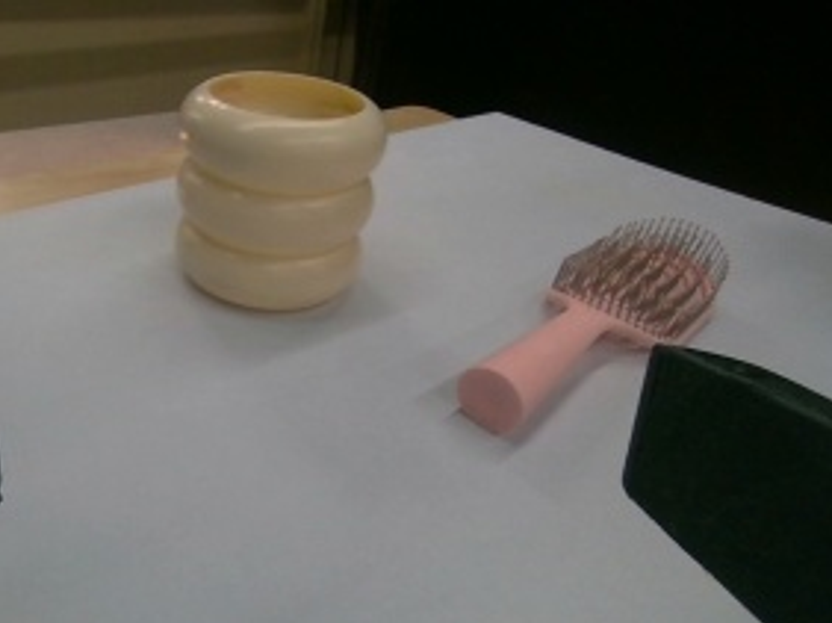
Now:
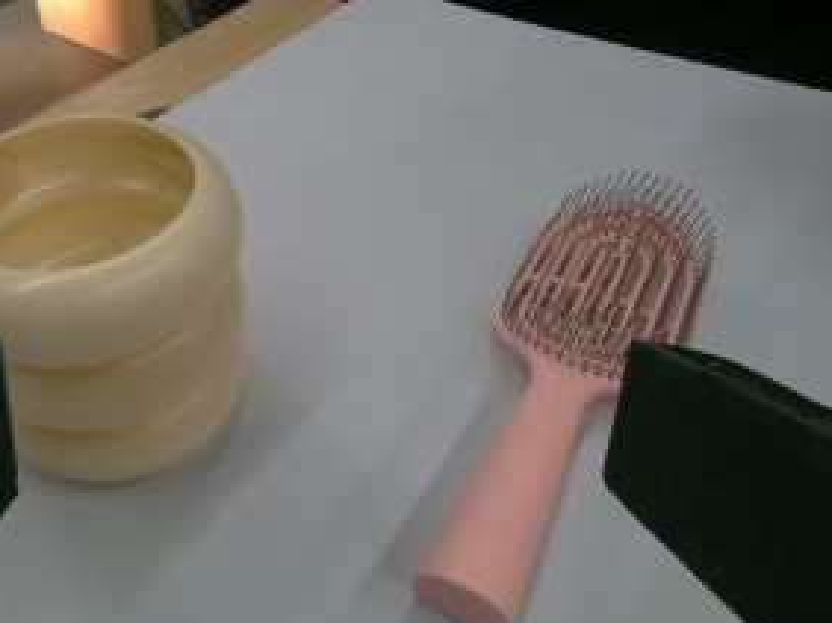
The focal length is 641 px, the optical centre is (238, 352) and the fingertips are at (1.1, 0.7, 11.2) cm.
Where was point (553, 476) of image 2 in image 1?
[569, 358]
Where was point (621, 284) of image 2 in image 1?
[646, 278]
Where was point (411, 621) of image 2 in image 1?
[449, 422]
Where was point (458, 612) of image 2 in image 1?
[487, 412]
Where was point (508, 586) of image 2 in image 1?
[531, 387]
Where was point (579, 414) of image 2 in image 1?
[599, 333]
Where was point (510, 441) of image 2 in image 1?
[543, 330]
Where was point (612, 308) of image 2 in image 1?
[635, 287]
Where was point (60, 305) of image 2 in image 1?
[265, 139]
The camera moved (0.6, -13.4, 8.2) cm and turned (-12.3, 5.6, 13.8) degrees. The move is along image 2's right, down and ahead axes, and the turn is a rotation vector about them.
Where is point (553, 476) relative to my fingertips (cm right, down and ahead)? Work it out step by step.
Match in image 1: (569, 358)
Lens distortion: small
With the camera's turn undone = (569, 358) rotated by (12.3, -5.6, -13.8) degrees = (479, 151)
Disparity in y = 151 - 476 = -325 px
Pixels from centre = 151 - 352 = -201 px
Depth = (focal length * move down - pixels from centre * move ahead) / disparity = (641 * (-13.4) - (-201) * 8.2) / (-325) = (-8589.4 - (-1648.2)) / (-325) = -6941.2 / (-325) = 21.4 cm
Right of the camera = (x - centre x) * depth / focal length = (553 - 238) * 21.4 / 641 = 10.5 cm
Down from the camera = (y - centre y) * depth / focal length = (476 - 352) * 21.4 / 641 = 4.1 cm
Offset = (right, down, depth) - fingertips = (10.5, 4.1, 21.4) - (1.1, 0.7, 11.2) = (9.4, 3.4, 10.2) cm
If I closed now, would that point be between the fingertips? no
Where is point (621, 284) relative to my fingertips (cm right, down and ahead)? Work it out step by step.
Match in image 1: (646, 278)
Lens distortion: small
With the camera's turn undone = (646, 278) rotated by (12.3, -5.6, -13.8) degrees = (540, 51)
Disparity in y = 51 - 284 = -233 px
Pixels from centre = 51 - 352 = -301 px
Depth = (focal length * move down - pixels from centre * move ahead) / disparity = (641 * (-13.4) - (-301) * 8.2) / (-233) = (-8589.4 - (-2468.2)) / (-233) = -6121.2 / (-233) = 26.3 cm
Right of the camera = (x - centre x) * depth / focal length = (621 - 238) * 26.3 / 641 = 15.7 cm
Down from the camera = (y - centre y) * depth / focal length = (284 - 352) * 26.3 / 641 = -2.8 cm
Offset = (right, down, depth) - fingertips = (15.7, -2.8, 26.3) - (1.1, 0.7, 11.2) = (14.6, -3.5, 15.1) cm
If I closed now, would that point be between the fingertips? no
